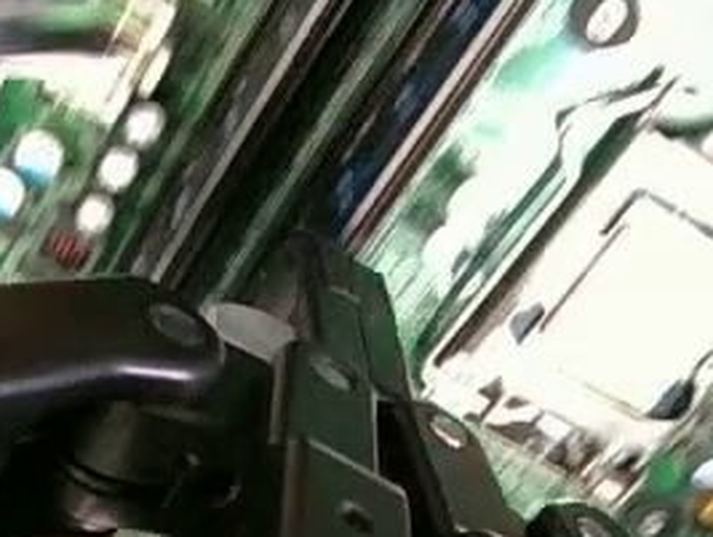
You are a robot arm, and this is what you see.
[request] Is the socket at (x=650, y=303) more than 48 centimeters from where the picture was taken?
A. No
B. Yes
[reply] A
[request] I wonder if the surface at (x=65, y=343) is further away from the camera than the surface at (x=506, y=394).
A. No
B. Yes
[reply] A
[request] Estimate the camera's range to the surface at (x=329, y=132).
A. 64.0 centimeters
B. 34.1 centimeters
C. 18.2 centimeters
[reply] C
